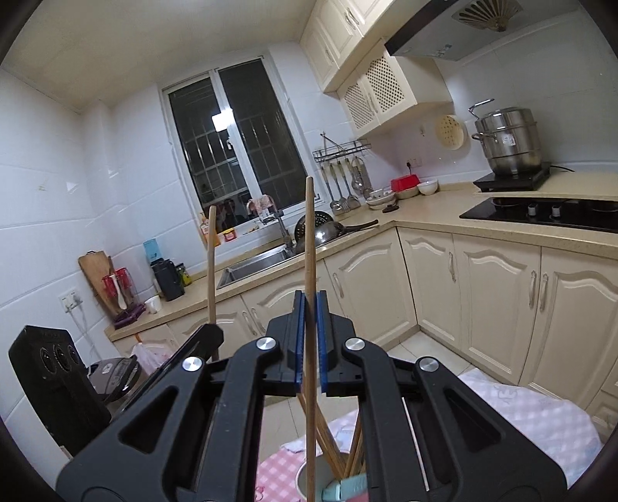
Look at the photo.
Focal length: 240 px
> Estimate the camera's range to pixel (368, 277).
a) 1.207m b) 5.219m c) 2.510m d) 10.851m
a
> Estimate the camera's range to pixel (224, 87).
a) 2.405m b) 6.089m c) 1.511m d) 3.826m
c
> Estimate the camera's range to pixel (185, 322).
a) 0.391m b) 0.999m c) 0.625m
b
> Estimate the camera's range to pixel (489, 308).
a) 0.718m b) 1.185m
a
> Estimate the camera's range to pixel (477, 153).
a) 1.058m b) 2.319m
a
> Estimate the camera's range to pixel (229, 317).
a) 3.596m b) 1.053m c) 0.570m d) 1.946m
b
